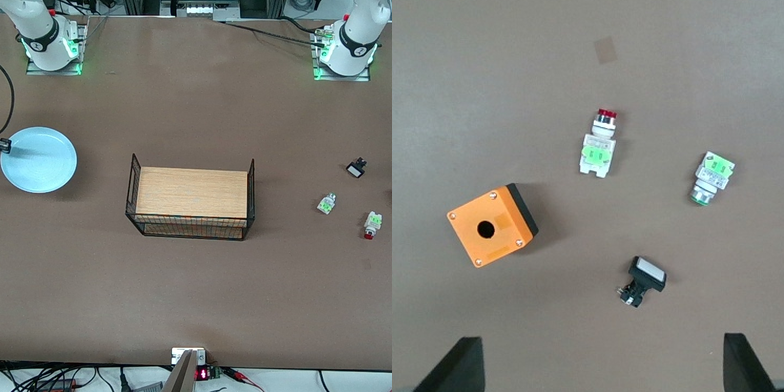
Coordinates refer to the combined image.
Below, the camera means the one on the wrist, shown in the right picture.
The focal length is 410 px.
- Looking at the image, how far left or right of the fingertips is the red button seen at column 599, row 140?
- About 3.0 cm left, I think.
- Which way should the end effector shift to line up with the orange box seen at column 493, row 227, left or right?
- Easy: left.
- Tell me how much farther the gripper must advance to line up with the orange box seen at column 493, row 227.
- About 33.2 cm, forward only.
